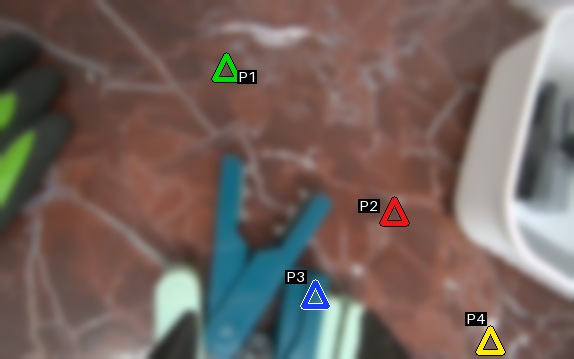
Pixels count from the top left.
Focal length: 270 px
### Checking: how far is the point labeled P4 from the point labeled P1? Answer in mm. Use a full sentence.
The direct distance between the point labeled P4 and the point labeled P1 works out to 382 mm.

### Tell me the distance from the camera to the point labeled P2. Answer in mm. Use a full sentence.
The distance between the lens and the point labeled P2 is 276 mm.

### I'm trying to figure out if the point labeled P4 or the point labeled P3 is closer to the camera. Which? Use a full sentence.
Of the point labeled P4 and the point labeled P3, the shallower in depth is the point labeled P3.

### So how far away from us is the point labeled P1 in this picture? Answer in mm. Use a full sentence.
The camera depth at the point labeled P1 is 237 mm.

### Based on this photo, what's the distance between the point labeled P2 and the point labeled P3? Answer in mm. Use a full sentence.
The distance of the point labeled P2 from the point labeled P3 is about 119 mm.

